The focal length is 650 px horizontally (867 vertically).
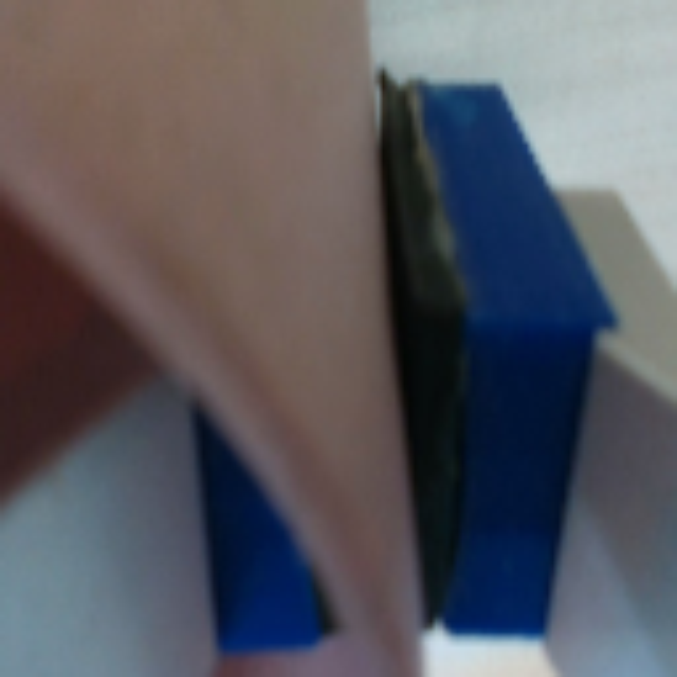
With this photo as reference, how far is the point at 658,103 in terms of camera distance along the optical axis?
30.2 cm

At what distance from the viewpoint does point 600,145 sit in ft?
1.021

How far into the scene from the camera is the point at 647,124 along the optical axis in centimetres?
30.6

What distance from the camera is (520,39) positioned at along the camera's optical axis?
292 mm

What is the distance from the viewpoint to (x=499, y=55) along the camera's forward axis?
295 millimetres

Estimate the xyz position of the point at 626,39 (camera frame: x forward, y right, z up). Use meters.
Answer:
(0.290, 0.126, 0.098)

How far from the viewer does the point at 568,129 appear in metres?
0.308

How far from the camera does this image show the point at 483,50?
29.5 cm

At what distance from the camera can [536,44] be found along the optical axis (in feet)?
0.959

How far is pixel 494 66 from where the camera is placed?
0.296m
